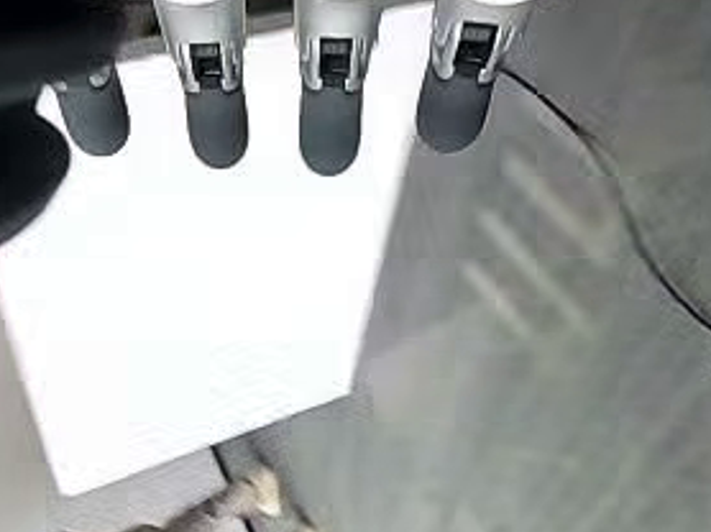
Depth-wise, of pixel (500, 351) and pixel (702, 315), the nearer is pixel (702, 315).
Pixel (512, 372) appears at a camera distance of 125.2 cm.
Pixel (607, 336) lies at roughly 104.8 cm from the camera.
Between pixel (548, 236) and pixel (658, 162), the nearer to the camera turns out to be pixel (658, 162).
